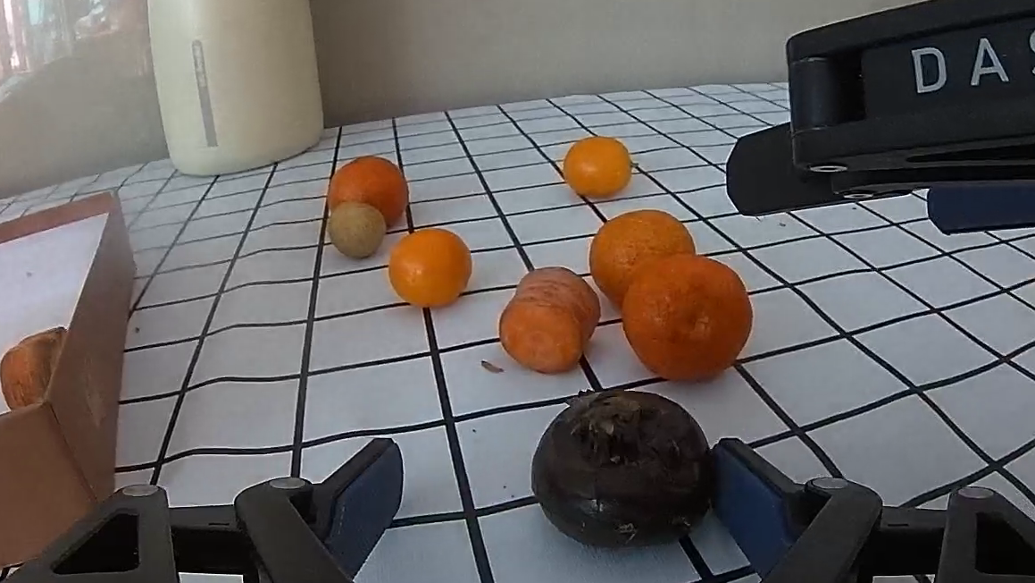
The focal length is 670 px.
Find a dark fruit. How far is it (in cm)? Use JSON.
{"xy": [623, 469], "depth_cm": 12.8}
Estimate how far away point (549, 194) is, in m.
0.371
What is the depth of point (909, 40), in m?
0.072
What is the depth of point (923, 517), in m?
0.084
